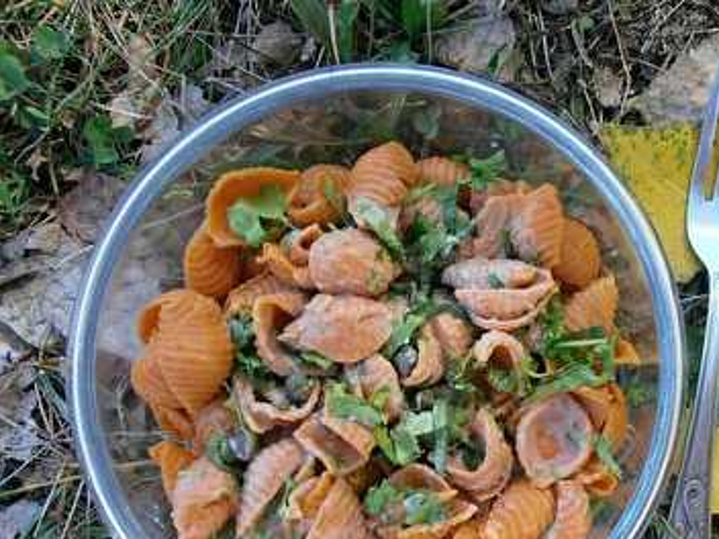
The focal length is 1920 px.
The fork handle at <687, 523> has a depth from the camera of 23.0 inches.
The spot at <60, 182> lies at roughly 24.0 inches from the camera.
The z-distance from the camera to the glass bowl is 22.3 inches.
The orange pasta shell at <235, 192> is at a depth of 21.2 inches.
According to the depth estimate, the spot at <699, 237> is 23.2 inches from the camera.
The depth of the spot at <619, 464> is 21.8 inches.
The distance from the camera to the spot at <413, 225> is 21.2 inches.
